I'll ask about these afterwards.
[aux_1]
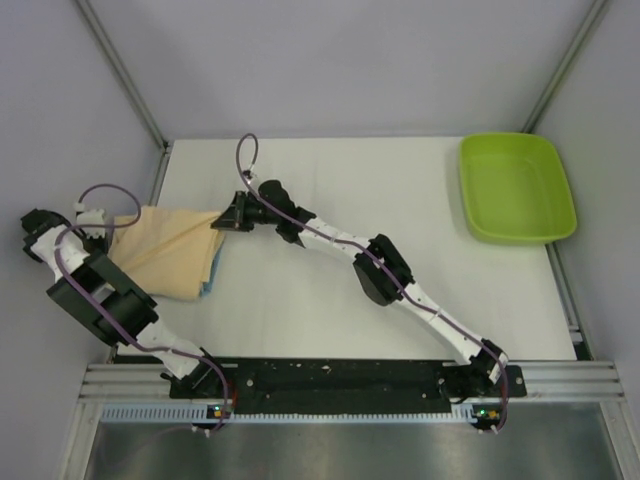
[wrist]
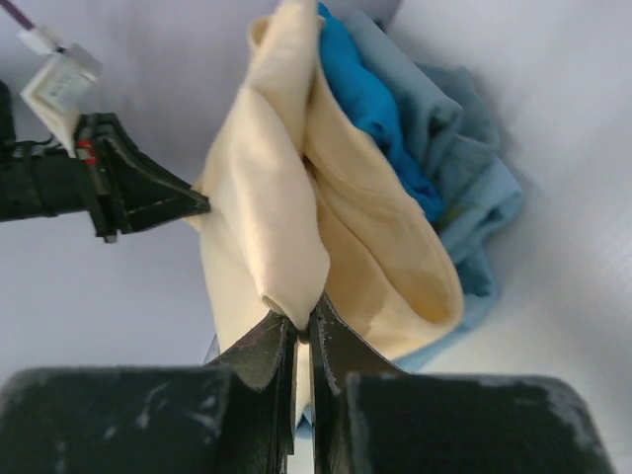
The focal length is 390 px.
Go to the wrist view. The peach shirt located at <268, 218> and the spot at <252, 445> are 93 mm apart.
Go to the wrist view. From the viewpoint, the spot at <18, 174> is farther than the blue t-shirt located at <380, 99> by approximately 122 mm.
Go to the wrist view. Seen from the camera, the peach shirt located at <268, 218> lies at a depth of 129 mm.
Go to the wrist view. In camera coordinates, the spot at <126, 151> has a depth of 293 mm.
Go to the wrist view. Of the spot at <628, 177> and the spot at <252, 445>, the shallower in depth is the spot at <252, 445>.
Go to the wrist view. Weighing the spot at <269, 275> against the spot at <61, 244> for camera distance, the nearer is the spot at <269, 275>.
